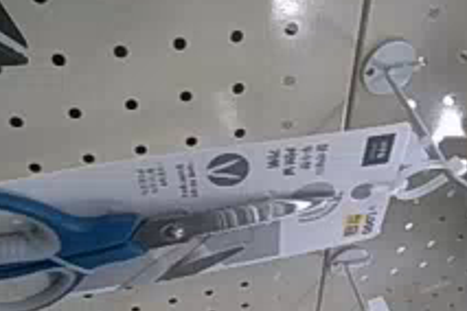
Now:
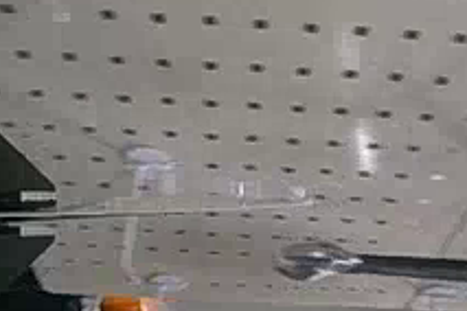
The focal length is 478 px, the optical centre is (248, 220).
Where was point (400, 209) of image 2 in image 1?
[257, 309]
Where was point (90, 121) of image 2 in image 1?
out of view
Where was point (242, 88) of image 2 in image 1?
hidden
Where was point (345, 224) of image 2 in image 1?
out of view
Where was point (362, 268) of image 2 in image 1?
out of view
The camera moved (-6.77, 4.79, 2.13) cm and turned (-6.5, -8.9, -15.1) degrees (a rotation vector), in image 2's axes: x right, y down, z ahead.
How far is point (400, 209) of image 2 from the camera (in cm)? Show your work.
In image 1: (257, 309)
Lens distortion: small
Corrected for the turn = (257, 309) rotated by (6.5, 8.9, 15.1) degrees = (314, 264)
Disparity in x = 314 − 400 = -86 px
Pixels from centre = 314 − 248 = 66 px
Depth = (focal length × move right − pixels from centre × move ahead) ÷ disparity = (478 × (-6.77) − 66 × 2.13) ÷ (-86) = (-3236.06 − 140.58) ÷ (-86) = -3376.64 ÷ (-86) = 39.3 cm
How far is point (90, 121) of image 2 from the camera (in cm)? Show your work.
In image 1: out of view, so can't triangulate
Depth ≈ 33.1 cm
